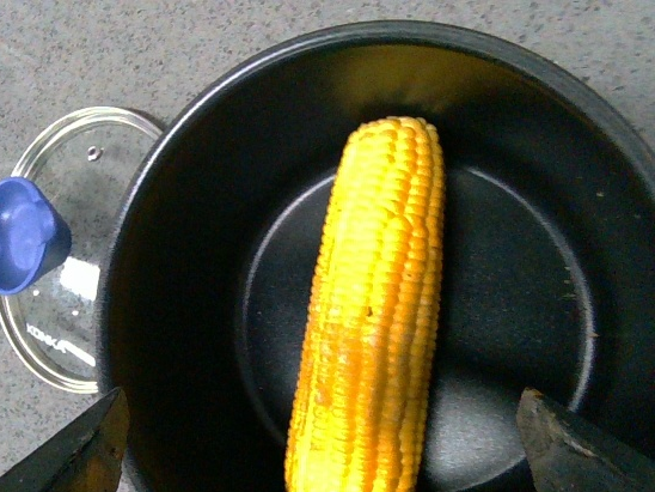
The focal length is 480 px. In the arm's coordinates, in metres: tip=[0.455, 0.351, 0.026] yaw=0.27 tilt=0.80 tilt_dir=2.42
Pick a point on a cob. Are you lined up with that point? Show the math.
Cob: pixel (369, 323)
Where the gripper would land if lowered straight down: (400, 382)
Error right in the image ≈ -0.009 m
Error up in the image ≈ 0.020 m
Image right, in the arm's axes = (cos(yaw), sin(yaw)) = (cos(0.27), sin(0.27)) = (0.964, 0.267)
Image up, in the arm's axes = (-sin(yaw), cos(yaw)) = (-0.267, 0.964)
Move = error right * image right + error up * image up = -0.009 * (0.964, 0.267) + 0.020 * (-0.267, 0.964) = (-0.014, 0.017) m
New position = tip + move = (0.455, 0.351) + (-0.014, 0.017) = (0.441, 0.368) m
Length of the move = sqrt((-0.014)^2 + 0.017^2) = 0.022 m
Lined up (within 0.02 m)? 0.022 >= 0.02, so no
